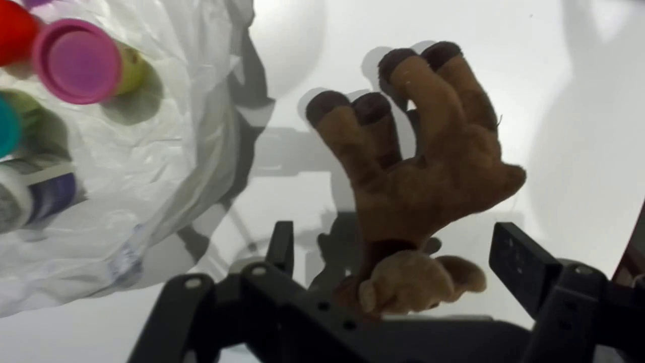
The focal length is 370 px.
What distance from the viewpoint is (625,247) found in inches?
12.67

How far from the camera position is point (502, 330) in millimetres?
93

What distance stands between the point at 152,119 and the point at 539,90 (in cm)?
30.2

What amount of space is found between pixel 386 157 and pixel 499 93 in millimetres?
105

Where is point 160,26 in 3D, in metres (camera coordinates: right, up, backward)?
(-0.116, 0.111, -0.262)

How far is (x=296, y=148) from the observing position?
11.80 inches

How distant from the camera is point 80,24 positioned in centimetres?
22.4

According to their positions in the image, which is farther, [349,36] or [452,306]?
[452,306]

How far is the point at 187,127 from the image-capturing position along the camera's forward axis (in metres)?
0.22

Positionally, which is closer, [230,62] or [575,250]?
[230,62]

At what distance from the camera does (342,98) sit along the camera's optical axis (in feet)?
0.90

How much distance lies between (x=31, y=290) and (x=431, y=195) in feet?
0.88

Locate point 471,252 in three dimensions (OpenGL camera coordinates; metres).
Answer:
(0.128, -0.060, -0.322)

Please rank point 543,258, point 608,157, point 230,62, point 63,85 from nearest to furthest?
point 543,258
point 230,62
point 63,85
point 608,157

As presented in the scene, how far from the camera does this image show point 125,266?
234 mm

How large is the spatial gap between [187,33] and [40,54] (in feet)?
0.32

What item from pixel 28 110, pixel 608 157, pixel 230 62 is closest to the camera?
pixel 230 62

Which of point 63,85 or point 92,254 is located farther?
point 92,254

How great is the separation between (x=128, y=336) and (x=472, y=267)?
306mm

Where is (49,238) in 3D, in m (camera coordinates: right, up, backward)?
(-0.201, -0.040, -0.270)

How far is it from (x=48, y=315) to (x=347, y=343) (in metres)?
0.37

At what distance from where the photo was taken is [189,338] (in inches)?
3.42

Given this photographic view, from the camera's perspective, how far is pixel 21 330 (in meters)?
0.34
